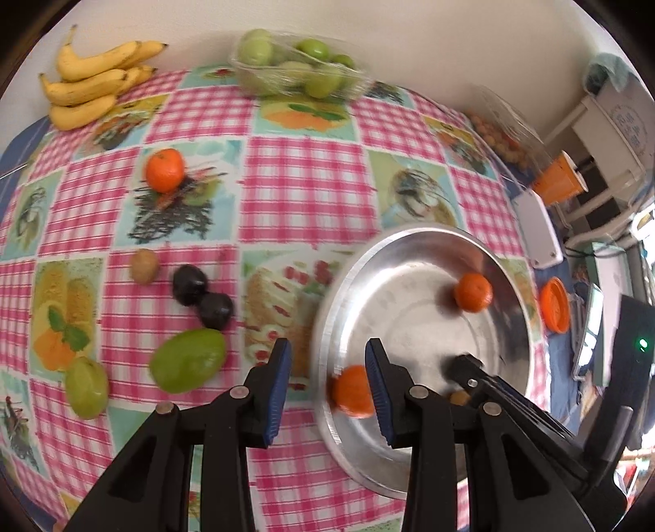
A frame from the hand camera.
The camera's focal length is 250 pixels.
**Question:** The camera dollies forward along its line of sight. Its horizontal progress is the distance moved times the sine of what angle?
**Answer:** About 24°

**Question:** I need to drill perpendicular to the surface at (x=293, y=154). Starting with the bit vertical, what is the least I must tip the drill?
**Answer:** About 0°

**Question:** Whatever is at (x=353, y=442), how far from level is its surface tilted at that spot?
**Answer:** About 59°

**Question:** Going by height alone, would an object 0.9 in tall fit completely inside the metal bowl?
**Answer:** Yes

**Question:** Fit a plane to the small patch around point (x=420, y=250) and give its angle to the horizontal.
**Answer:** About 53°

